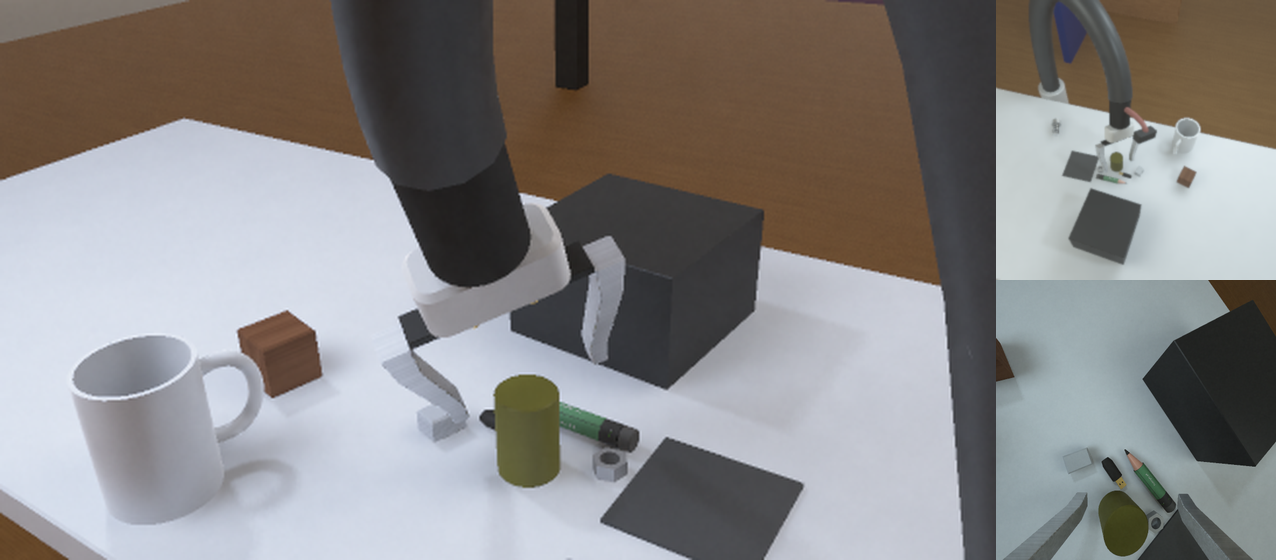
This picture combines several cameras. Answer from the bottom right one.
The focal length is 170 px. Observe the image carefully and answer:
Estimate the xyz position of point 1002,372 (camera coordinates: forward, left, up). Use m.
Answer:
(0.171, 0.134, 0.047)

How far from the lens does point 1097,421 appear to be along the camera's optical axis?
0.674ft

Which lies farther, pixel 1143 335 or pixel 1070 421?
pixel 1143 335

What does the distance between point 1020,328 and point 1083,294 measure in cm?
9.6

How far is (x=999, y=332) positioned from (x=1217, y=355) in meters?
0.239

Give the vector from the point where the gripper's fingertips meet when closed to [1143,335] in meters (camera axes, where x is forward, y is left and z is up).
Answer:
(0.093, -0.015, 0.200)

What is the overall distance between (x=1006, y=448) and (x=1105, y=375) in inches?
5.34

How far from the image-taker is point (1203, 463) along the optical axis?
0.784ft

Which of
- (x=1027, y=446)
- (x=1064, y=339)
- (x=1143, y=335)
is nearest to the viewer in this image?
(x=1027, y=446)

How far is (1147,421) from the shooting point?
0.225 meters

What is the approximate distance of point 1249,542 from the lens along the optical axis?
0.239 metres

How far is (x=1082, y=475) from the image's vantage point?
19.0 cm

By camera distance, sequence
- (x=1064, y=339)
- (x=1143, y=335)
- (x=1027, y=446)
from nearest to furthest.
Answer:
(x=1027, y=446), (x=1064, y=339), (x=1143, y=335)

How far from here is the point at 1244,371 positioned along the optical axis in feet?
0.557

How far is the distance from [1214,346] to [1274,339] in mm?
99

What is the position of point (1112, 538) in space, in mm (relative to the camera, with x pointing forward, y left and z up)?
(135, 19, -97)

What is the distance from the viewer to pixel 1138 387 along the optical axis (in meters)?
0.229

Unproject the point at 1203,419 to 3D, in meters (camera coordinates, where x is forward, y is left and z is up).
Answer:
(0.176, -0.073, 0.000)

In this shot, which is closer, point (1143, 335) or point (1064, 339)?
point (1064, 339)

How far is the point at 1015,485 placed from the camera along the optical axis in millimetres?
171

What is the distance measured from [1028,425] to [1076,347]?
111 mm

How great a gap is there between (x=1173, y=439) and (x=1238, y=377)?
0.110 m

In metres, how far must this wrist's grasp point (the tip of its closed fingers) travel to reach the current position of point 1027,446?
0.125

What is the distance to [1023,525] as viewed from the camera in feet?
0.549
